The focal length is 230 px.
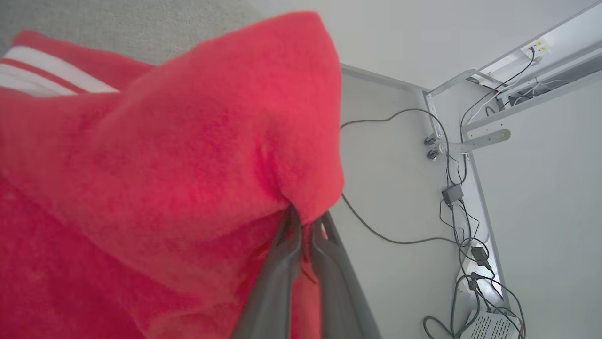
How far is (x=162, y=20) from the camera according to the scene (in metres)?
0.220

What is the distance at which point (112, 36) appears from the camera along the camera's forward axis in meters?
0.185

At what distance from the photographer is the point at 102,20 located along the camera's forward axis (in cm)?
18.8

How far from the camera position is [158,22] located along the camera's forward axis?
0.707 feet

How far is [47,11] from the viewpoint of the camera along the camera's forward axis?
0.167 meters
